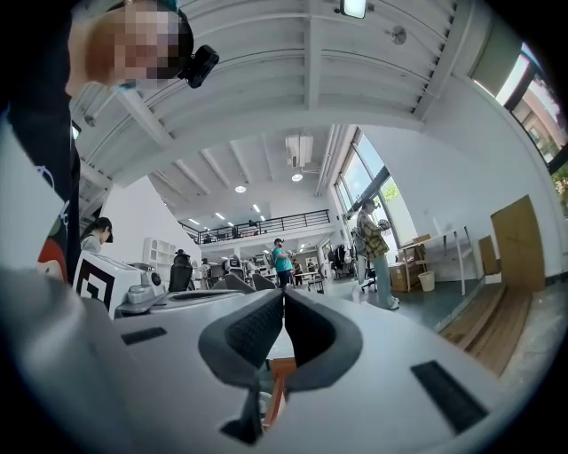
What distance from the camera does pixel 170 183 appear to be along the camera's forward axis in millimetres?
5692

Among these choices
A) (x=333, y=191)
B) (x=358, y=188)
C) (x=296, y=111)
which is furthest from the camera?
(x=333, y=191)

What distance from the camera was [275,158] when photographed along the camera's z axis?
5.887 meters

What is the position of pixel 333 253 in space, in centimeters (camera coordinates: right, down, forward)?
(224.0, 126.0, 564.1)

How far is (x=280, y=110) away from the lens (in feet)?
4.153

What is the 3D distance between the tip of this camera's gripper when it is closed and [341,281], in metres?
5.253

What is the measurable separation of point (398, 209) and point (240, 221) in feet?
23.904

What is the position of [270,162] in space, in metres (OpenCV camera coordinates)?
(-0.597, -3.007, 6.119)

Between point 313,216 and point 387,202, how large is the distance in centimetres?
406.8

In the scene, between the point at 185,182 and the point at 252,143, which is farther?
the point at 185,182

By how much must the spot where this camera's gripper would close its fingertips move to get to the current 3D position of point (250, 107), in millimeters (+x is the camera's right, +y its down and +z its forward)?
(-373, -1454, 1168)

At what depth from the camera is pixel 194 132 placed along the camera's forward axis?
1.332 m

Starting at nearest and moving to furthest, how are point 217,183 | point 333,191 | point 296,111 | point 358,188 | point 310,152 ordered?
1. point 296,111
2. point 358,188
3. point 310,152
4. point 333,191
5. point 217,183

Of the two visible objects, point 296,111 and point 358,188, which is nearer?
point 296,111

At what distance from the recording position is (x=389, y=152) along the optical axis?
2203 millimetres

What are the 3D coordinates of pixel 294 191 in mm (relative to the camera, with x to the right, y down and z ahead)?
(651, -1891, 7354)

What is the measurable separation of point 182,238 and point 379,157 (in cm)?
644.7

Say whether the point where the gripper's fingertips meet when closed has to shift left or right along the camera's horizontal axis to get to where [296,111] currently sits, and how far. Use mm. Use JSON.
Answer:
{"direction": "right", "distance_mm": 169}

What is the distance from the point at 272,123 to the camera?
4.333 feet

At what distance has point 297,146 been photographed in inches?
183.72

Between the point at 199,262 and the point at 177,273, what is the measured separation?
3.926 m

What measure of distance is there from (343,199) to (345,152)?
2.137 meters

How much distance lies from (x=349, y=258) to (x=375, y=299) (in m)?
3.106

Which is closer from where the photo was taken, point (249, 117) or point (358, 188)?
point (249, 117)

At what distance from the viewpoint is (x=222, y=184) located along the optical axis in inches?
283.26

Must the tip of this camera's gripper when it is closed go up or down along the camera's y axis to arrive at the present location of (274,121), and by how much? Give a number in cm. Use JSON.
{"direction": "up", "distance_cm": 122.6}

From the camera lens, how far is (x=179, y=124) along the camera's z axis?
1209 millimetres
